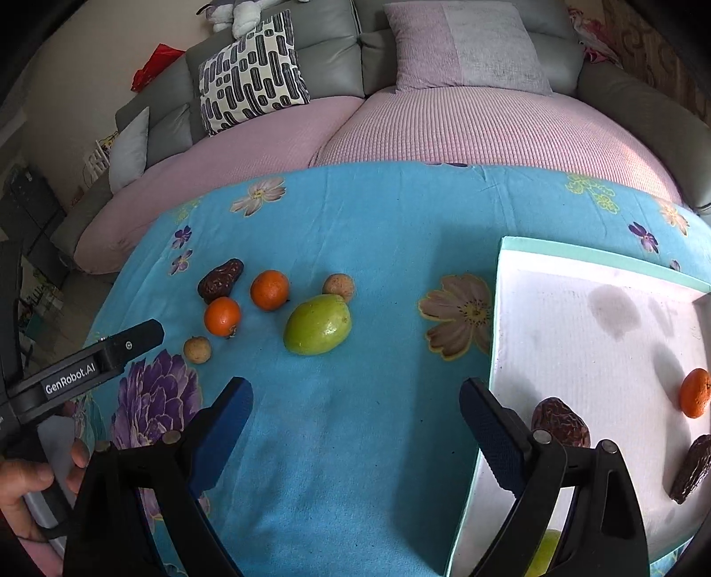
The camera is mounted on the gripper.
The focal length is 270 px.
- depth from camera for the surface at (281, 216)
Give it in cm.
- Looks like 30.2 centimetres.
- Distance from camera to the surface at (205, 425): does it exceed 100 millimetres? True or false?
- False
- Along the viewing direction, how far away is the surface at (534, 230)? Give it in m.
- I'd say 0.205 metres.
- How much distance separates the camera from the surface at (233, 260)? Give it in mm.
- Around 263 millimetres.
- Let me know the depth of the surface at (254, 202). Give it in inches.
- Roughly 13.3 inches.
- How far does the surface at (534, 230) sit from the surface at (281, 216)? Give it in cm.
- Just about 27.3 centimetres.
